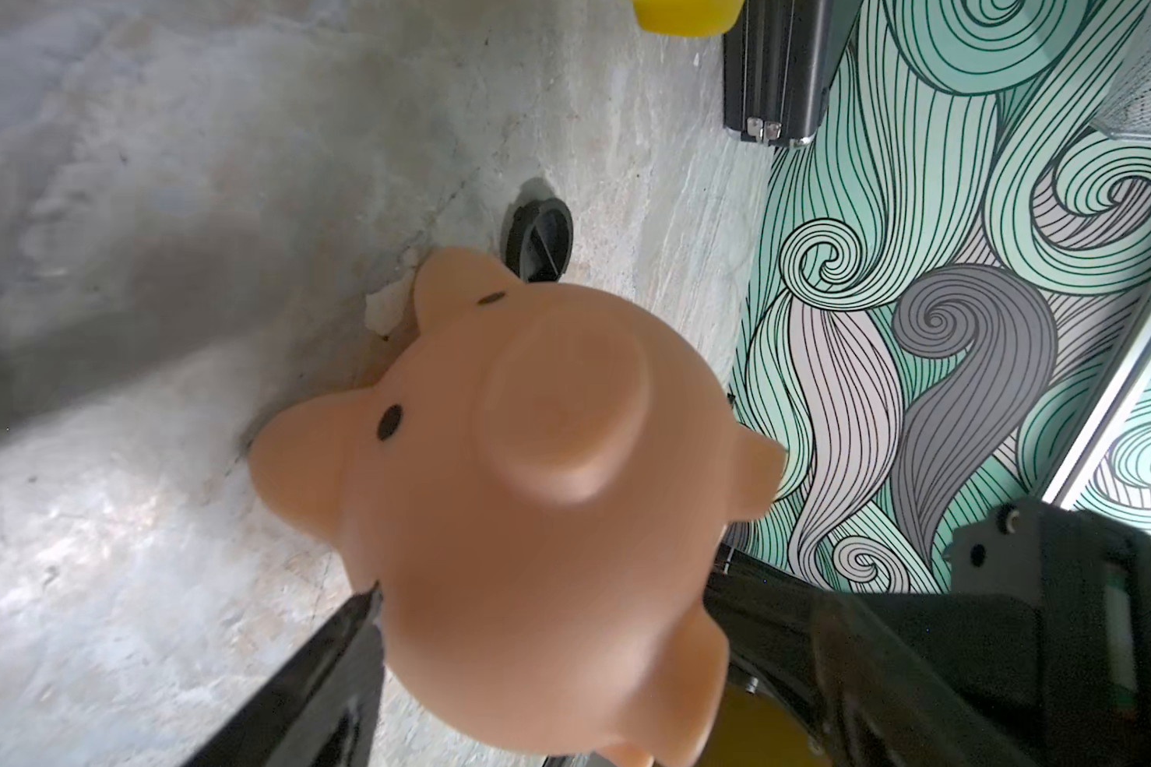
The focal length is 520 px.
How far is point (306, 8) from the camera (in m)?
0.109
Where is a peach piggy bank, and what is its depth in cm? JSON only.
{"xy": [543, 468], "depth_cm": 9.8}
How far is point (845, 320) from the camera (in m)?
0.700
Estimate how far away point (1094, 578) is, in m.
0.124
